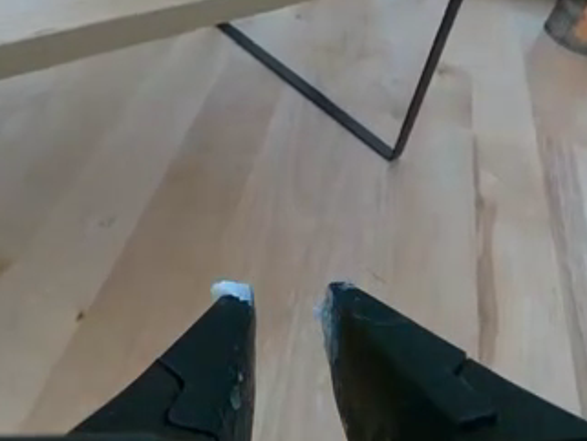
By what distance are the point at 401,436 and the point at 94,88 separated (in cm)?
37.4

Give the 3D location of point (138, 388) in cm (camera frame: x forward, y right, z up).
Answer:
(6.7, -1.8, -1.9)

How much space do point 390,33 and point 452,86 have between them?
84 mm

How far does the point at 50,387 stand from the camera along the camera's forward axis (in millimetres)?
243

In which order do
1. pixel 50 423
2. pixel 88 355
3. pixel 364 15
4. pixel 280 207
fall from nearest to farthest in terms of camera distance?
pixel 50 423 → pixel 88 355 → pixel 280 207 → pixel 364 15

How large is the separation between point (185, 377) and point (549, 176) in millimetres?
397

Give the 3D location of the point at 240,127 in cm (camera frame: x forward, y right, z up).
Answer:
(39.4, -3.7, 6.3)

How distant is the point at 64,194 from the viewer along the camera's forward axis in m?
0.32

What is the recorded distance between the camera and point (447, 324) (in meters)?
0.31

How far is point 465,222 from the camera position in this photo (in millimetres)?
369

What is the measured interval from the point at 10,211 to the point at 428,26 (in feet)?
1.33

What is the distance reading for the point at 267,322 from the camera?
28.9 cm

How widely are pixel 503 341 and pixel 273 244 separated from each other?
126mm

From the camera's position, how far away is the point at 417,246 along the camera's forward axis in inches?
13.66

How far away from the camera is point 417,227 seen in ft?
1.18

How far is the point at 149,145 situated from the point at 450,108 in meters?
0.23

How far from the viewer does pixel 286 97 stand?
428mm

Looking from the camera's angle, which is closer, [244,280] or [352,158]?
[244,280]

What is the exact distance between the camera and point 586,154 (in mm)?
444

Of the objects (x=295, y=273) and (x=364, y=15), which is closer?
(x=295, y=273)

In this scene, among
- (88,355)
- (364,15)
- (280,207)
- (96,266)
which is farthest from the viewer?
(364,15)

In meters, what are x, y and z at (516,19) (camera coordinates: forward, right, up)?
(0.590, 0.213, 0.195)

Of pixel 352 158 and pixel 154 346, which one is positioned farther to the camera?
pixel 352 158
